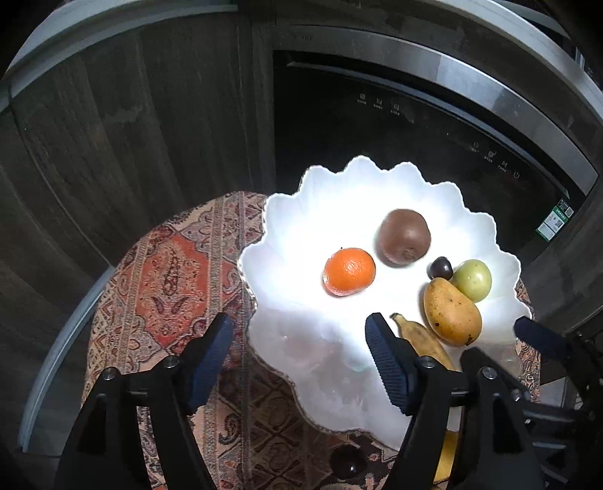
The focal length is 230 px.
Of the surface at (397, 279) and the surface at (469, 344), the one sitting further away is the surface at (397, 279).
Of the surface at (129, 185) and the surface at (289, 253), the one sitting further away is the surface at (129, 185).
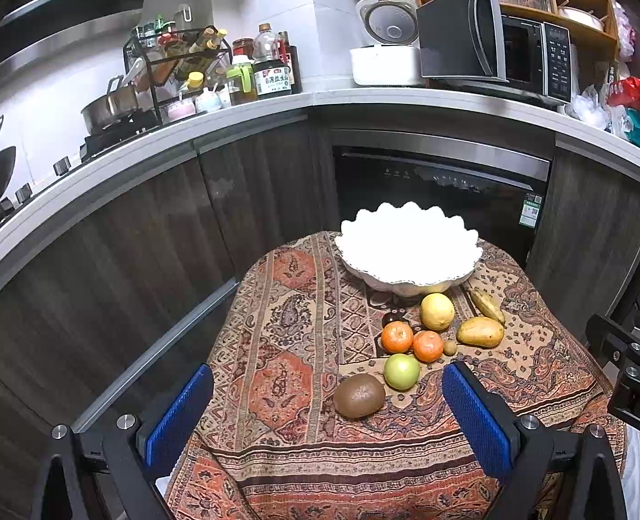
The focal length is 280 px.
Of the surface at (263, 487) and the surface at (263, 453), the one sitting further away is the surface at (263, 453).
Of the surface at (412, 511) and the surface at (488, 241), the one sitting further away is the surface at (488, 241).
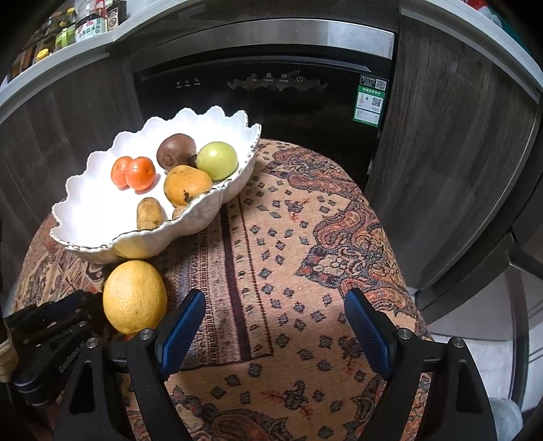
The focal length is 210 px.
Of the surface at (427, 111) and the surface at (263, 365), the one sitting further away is the surface at (427, 111).
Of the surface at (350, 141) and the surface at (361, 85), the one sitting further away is the surface at (350, 141).
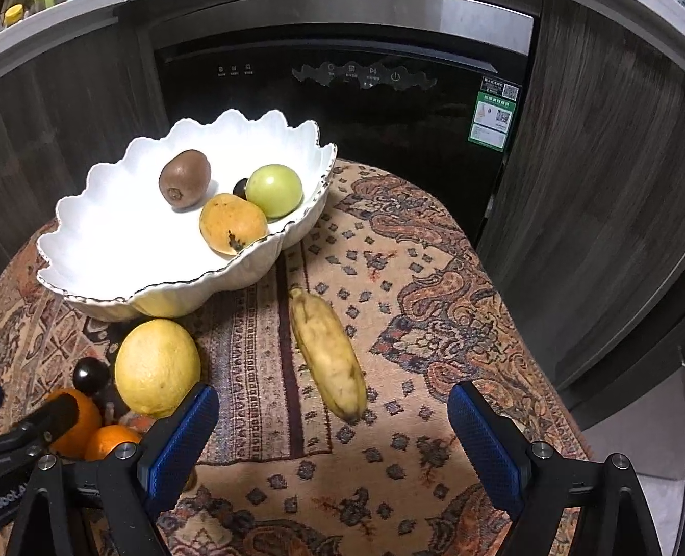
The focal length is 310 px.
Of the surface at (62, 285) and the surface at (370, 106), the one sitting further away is the surface at (370, 106).
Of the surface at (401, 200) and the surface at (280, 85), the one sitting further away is the surface at (280, 85).
